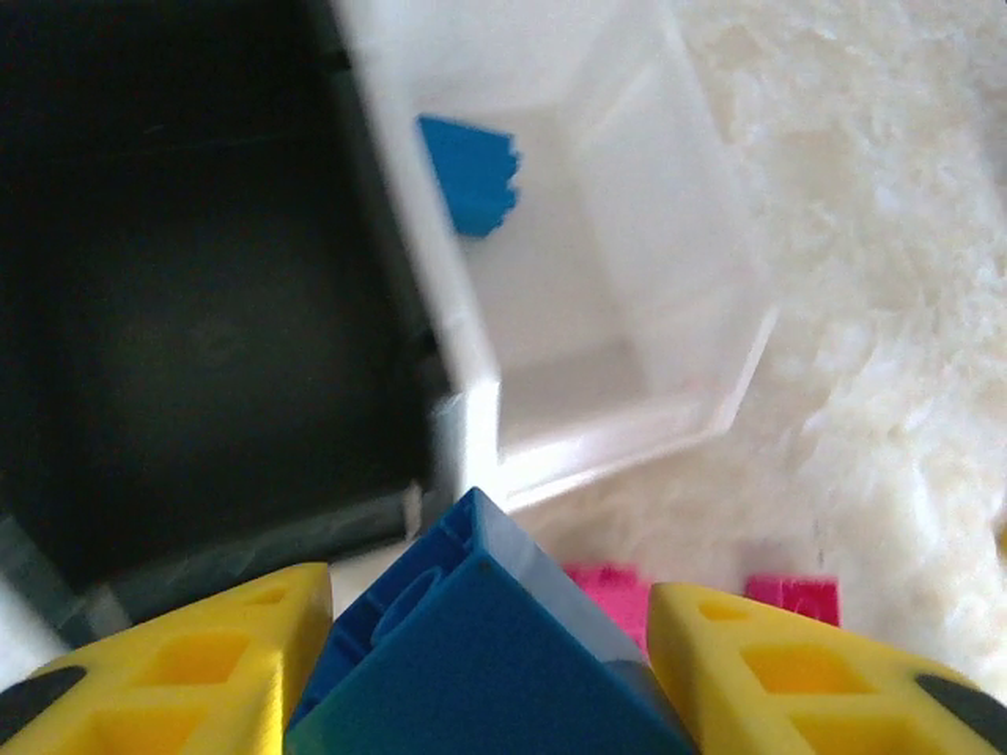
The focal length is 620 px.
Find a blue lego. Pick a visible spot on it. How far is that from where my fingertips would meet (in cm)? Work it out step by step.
Where the fingertips would meet: at (498, 608), depth ≈ 9.4 cm
Blue lego: at (474, 158), depth ≈ 23.9 cm
Ahead = object depth − fingertip depth = 23.9 − 9.4 = 14.5 cm
Right of the fingertips ≈ -0.8 cm
Down from the fingertips ≈ -12.1 cm
Total distance = √(ahead² + right² + down²) = √(14.5² + (-0.8)² + (-12.1)²) = 18.9 cm
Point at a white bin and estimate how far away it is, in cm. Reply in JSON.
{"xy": [606, 323], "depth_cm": 28.0}
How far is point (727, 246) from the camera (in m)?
0.22
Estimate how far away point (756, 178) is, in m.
0.33
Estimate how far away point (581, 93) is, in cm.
27.1
